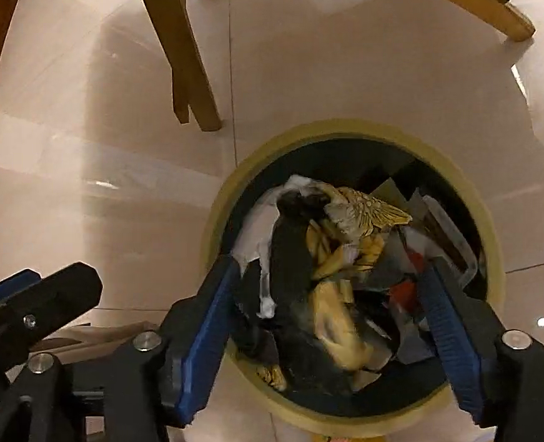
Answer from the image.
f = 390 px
**Compare the depth of the surface at (248,62) and the surface at (543,90). Which is farther?**
The surface at (248,62)

**The surface at (392,30) or the surface at (233,44): which one is nearer the camera?**
The surface at (392,30)

**The surface at (326,22) — depth (metres)?**
Roughly 0.287m

**The surface at (379,58) is how far from the camera (metres)?**
Roughly 0.264m

**I'd like the distance from the camera to the surface at (338,46). Measure in metres.**
Roughly 0.281m

**How far is the surface at (326,22) from the surface at (248,62) (metres)?**
Roughly 0.078m

